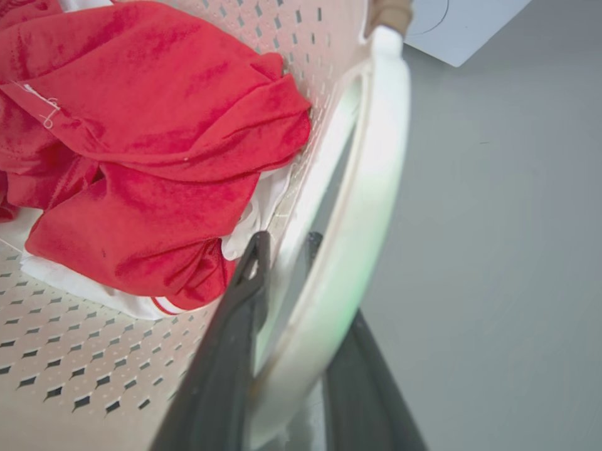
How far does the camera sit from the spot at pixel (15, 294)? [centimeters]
17.5 cm
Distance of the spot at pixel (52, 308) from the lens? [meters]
0.178 m
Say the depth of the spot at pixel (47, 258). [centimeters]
18.3 cm
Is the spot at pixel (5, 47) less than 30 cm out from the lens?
Yes
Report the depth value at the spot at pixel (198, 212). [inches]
6.8 in
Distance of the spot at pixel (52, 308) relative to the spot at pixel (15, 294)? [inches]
1.0 in
